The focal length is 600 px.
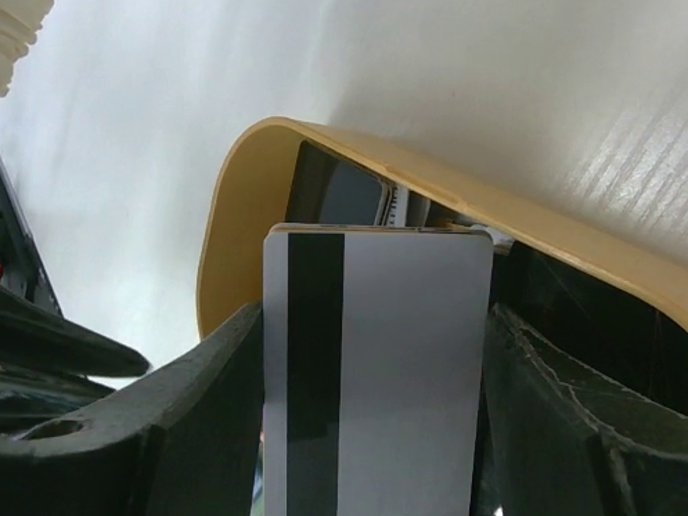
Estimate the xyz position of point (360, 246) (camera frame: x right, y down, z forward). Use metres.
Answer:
(0.004, -0.003, 0.137)

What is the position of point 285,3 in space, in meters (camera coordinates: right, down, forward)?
(-0.025, -0.109, 0.257)

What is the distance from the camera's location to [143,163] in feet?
1.215

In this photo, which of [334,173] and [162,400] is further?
[334,173]

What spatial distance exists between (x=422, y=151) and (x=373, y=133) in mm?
25

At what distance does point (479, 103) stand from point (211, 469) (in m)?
0.133

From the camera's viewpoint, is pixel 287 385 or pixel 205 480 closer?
pixel 205 480

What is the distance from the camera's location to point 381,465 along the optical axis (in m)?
0.151

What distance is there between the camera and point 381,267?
138mm

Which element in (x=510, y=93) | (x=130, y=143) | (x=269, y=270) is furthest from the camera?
(x=130, y=143)

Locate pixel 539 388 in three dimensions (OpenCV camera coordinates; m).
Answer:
(0.031, 0.021, 0.093)

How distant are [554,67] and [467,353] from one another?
84 millimetres

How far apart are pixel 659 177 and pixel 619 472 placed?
10.3 centimetres

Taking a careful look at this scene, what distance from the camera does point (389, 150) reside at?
18.8 centimetres

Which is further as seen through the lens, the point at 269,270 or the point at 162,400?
the point at 269,270

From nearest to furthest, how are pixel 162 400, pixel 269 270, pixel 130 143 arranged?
1. pixel 162 400
2. pixel 269 270
3. pixel 130 143

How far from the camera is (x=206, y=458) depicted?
0.309ft

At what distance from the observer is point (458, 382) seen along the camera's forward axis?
0.477 ft

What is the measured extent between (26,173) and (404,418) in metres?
0.534

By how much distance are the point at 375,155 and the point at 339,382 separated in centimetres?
6.6

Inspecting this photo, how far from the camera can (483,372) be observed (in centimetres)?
14.3

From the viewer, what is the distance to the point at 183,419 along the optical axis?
3.29 inches

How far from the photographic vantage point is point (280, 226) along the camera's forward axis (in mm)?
142
